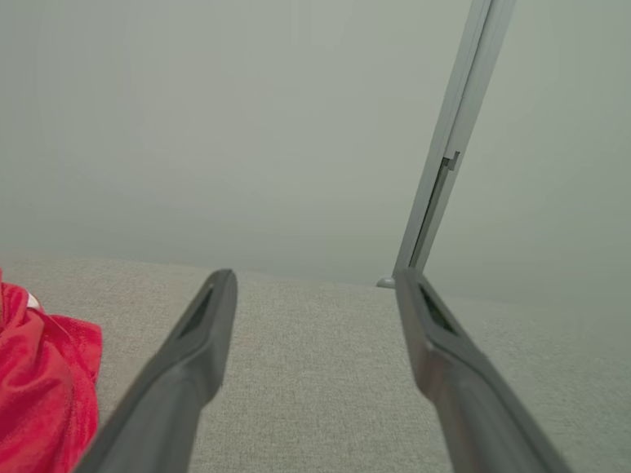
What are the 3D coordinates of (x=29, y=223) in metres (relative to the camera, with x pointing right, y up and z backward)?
(-0.461, 0.022, -0.656)

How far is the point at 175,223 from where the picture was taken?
682mm

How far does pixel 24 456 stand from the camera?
20.0 centimetres

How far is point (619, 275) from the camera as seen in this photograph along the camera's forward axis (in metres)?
0.809

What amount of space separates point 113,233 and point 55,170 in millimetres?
130

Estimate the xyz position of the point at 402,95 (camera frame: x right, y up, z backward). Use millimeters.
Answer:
(136, 221, -628)

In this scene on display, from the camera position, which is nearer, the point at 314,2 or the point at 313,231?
the point at 314,2

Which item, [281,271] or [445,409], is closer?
[445,409]

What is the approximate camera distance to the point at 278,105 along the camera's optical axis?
0.615 meters

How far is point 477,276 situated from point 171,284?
606mm

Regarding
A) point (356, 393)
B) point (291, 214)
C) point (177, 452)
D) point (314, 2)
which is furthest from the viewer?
point (291, 214)

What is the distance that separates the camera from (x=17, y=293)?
271mm

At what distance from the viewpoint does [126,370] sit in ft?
0.944

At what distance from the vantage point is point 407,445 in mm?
266

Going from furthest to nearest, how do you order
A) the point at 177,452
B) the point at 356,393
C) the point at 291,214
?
the point at 291,214, the point at 356,393, the point at 177,452

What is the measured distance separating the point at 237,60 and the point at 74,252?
1.363 feet

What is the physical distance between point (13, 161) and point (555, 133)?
0.876 m

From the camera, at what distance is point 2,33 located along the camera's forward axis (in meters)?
0.535

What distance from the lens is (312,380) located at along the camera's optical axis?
30.6cm

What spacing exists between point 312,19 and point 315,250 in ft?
1.231

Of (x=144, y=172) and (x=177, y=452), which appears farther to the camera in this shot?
(x=144, y=172)

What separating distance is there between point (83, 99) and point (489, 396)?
2.204ft

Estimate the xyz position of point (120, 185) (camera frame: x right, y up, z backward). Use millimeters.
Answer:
(-309, 81, -645)
